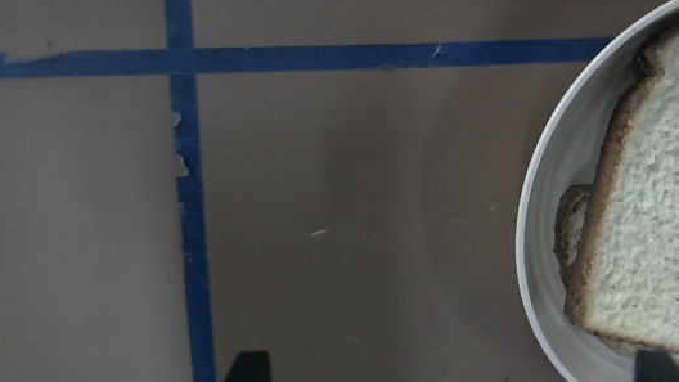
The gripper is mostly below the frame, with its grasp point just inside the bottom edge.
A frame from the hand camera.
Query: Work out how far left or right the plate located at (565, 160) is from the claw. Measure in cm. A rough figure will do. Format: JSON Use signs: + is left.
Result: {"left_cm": -5}
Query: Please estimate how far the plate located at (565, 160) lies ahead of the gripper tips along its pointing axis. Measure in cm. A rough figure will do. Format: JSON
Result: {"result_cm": 9}
